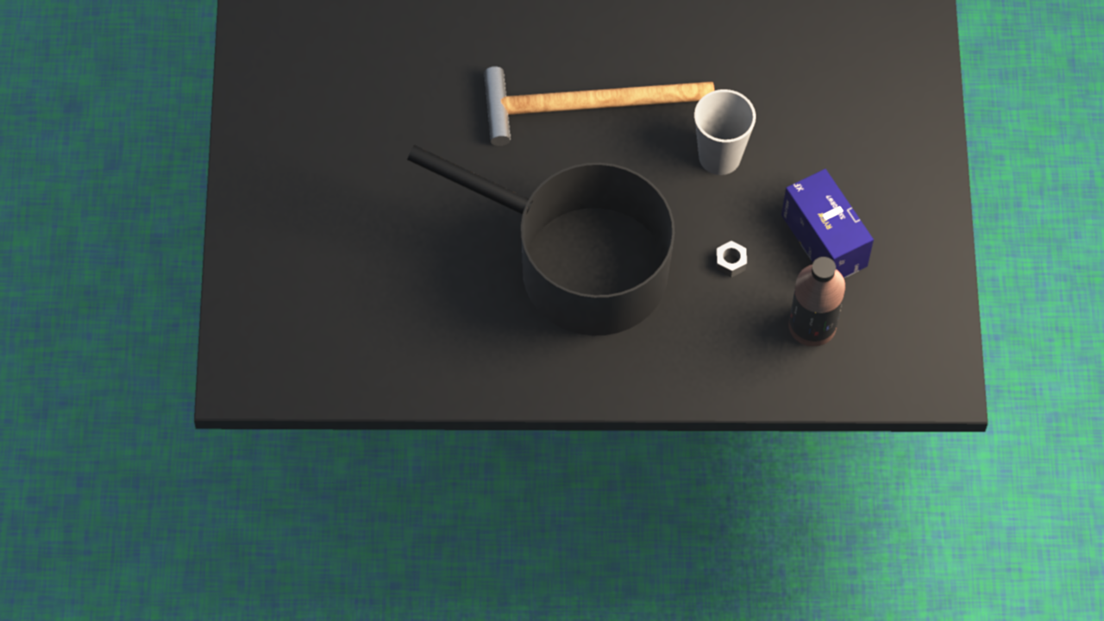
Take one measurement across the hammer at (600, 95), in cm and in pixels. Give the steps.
Actual span: about 31.1 cm
Edge pixels: (487, 107), (713, 85)
Apparent span = sqrt((713 - 487)^2 + (107 - 85)^2) = 227 px
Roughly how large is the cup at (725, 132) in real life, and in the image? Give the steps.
Actual span: about 11.3 cm
Edge pixels: (722, 89), (729, 172)
Apparent span = sqrt((729 - 722)^2 + (172 - 89)^2) = 83 px
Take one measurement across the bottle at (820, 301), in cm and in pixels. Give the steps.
Actual span: about 6.1 cm
Edge pixels: (794, 296), (840, 306)
Apparent span = sqrt((840 - 794)^2 + (306 - 296)^2) = 47 px
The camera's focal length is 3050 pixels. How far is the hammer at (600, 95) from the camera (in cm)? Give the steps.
Depth = focal length * actual span / apparent span = 3050 * 31.1 / 227 = 417.9 cm
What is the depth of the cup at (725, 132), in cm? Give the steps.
Depth = focal length * actual span / apparent span = 3050 * 11.3 / 83 = 415.2 cm
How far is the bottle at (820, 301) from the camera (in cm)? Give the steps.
Depth = focal length * actual span / apparent span = 3050 * 6.1 / 47 = 395.9 cm
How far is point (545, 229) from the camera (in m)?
4.08
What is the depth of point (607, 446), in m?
4.61
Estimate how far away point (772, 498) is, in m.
4.57
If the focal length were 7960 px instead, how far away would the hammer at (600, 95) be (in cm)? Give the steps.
Depth = focal length * actual span / apparent span = 7960 * 31.1 / 227 = 1090.6 cm
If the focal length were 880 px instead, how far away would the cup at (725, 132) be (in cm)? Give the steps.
Depth = focal length * actual span / apparent span = 880 * 11.3 / 83 = 119.8 cm
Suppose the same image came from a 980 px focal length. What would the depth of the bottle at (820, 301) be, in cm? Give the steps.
Depth = focal length * actual span / apparent span = 980 * 6.1 / 47 = 127.2 cm
